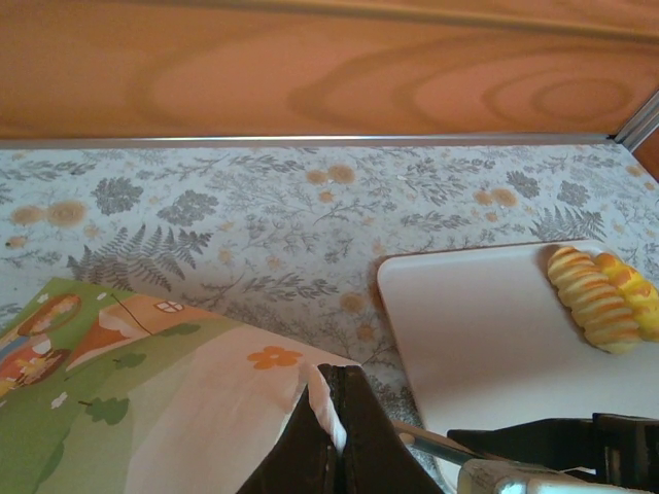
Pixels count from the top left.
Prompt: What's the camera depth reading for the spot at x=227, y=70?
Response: 21 inches

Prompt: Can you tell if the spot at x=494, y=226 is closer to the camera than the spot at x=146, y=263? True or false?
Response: False

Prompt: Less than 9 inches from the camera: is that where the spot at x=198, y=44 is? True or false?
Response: False

